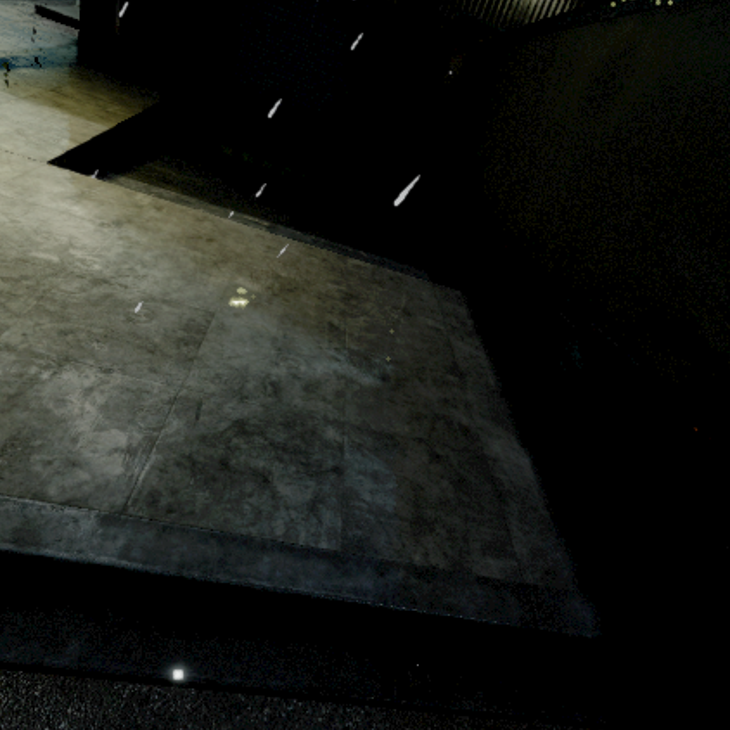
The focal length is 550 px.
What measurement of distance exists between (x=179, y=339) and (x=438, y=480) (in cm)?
242

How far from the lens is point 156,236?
20.5 ft

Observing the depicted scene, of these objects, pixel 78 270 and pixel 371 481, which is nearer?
pixel 371 481

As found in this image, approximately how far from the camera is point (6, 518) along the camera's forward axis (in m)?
2.92

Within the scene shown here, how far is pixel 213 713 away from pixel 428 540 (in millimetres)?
1577

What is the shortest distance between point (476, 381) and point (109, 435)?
3.52 metres

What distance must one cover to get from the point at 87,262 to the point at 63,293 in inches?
25.9

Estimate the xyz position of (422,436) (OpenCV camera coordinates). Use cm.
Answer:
(50, 61, 463)

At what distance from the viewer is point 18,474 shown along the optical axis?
3.18m

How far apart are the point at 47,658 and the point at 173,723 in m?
0.65

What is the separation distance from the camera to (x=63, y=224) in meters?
5.81

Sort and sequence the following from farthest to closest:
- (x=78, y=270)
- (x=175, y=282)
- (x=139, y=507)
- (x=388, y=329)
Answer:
(x=388, y=329), (x=175, y=282), (x=78, y=270), (x=139, y=507)

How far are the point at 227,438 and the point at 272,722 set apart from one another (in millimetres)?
1780

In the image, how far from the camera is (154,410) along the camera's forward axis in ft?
12.9

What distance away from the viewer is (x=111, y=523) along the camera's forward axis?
306 cm

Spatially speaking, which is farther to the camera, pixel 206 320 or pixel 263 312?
pixel 263 312

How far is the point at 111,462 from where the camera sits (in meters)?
3.44

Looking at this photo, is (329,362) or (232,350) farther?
(329,362)

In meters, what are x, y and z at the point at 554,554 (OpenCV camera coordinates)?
(1.38, 1.38, 3.90)

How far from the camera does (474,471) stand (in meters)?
4.44

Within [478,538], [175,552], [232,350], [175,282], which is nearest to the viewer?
[175,552]

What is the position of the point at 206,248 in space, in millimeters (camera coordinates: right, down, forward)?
(-1756, -1309, 6409)

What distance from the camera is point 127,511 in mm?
3182
